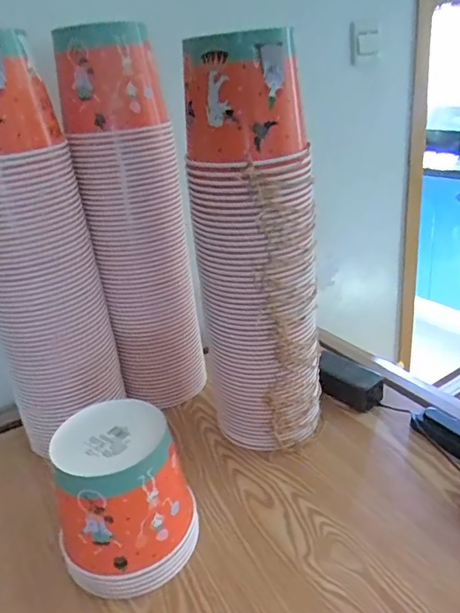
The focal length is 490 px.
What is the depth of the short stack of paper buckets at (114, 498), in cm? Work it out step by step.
Edge pixels: (124, 398), (124, 599)
Real span: about 23.6 cm
Apparent span = 599 - 398 = 201 px
Depth = focal length * real span / apparent span = 490 * 23.6 / 201 = 57.5 cm
